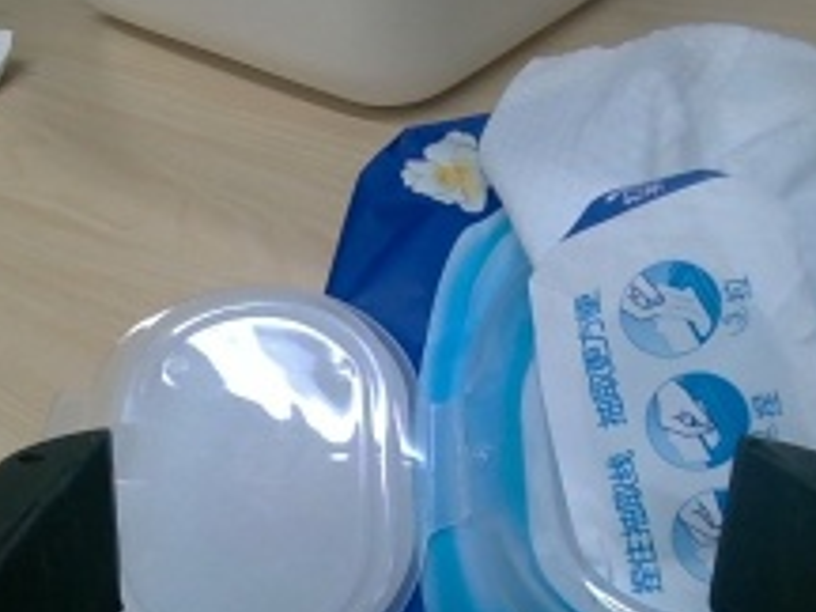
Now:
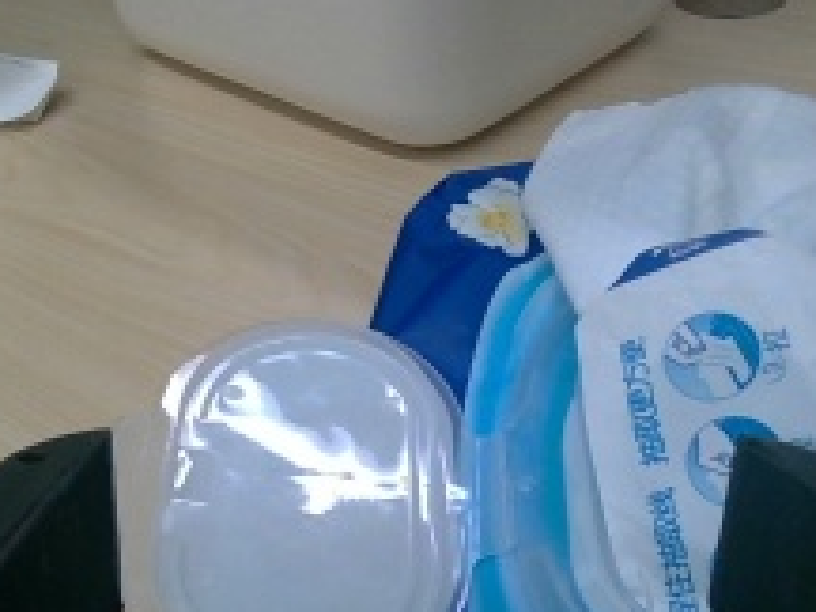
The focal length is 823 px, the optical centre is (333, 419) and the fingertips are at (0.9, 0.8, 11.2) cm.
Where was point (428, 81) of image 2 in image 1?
[391, 39]
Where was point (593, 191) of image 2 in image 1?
[551, 140]
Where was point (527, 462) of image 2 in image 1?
[484, 428]
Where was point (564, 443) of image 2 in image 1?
[522, 408]
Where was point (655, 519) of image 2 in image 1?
[614, 484]
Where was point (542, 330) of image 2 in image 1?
[499, 290]
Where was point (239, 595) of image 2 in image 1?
[182, 576]
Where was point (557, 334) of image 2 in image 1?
[514, 293]
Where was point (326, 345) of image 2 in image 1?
[277, 312]
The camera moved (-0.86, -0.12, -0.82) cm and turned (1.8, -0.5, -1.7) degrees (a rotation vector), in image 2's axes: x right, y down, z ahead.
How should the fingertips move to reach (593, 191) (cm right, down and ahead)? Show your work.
Match in image 1: (551, 140)
Lens distortion: small
Without the rotation = (551, 140) rotated by (-1.8, 0.5, 1.7) degrees = (564, 175)
Disparity in x = 564 - 593 = -29 px
Pixels from centre = 564 - 333 = 231 px
Depth = (focal length * move right - pixels from centre * move ahead) / disparity = (823 * (-0.86) - 231 * (-0.82)) / (-29) = (-707.78 - (-189.42)) / (-29) = -518.36 / (-29) = 17.9 cm
Right of the camera = (x - centre x) * depth / focal length = (593 - 333) * 17.9 / 823 = 5.7 cm
Down from the camera = (y - centre y) * depth / focal length = (191 - 419) * 17.9 / 823 = -5.0 cm
From the fingertips = (right, down, depth) - fingertips = (5.7, -5.0, 17.9) - (0.9, 0.8, 11.2) = (4.8, -5.8, 6.7) cm
Between the fingers? no
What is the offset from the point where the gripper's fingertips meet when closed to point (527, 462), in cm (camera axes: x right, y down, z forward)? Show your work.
Match in image 1: (484, 428)
Lens distortion: small
Without the rotation = (484, 428) rotated by (-1.8, 0.5, 1.7) degrees = (491, 459)
Disparity in x = 491 - 527 = -36 px
Pixels from centre = 491 - 333 = 158 px
Depth = (focal length * move right - pixels from centre * move ahead) / disparity = (823 * (-0.86) - 158 * (-0.82)) / (-36) = (-707.78 - (-129.56)) / (-36) = -578.22 / (-36) = 16.1 cm
Right of the camera = (x - centre x) * depth / focal length = (527 - 333) * 16.1 / 823 = 3.8 cm
Down from the camera = (y - centre y) * depth / focal length = (462 - 419) * 16.1 / 823 = 0.8 cm
From the fingertips = (right, down, depth) - fingertips = (3.8, 0.8, 16.1) - (0.9, 0.8, 11.2) = (2.9, 0.0, 4.9) cm
Between the fingers? no
